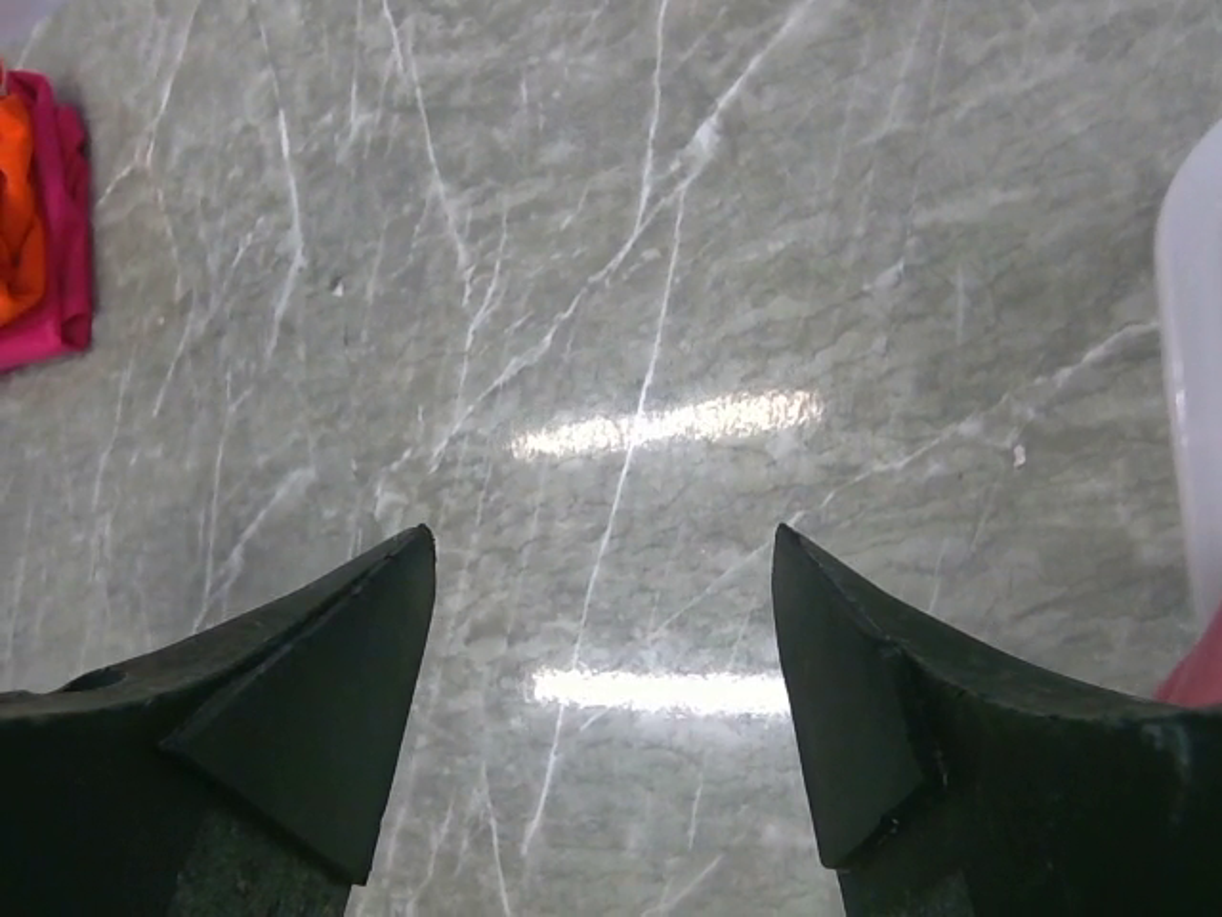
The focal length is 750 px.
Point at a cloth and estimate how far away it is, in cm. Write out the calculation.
Pixel: (58, 329)
Endpoints: (45, 357), (54, 98)
Apparent span = √((54 - 45)² + (357 - 98)²) = 259 px
True span ≈ 19.4 cm
Depth = focal length × true span / apparent span = 750 × 19.4 / 259 = 56.2 cm
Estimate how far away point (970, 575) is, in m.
0.28
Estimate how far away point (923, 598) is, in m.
0.29
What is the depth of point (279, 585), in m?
0.46
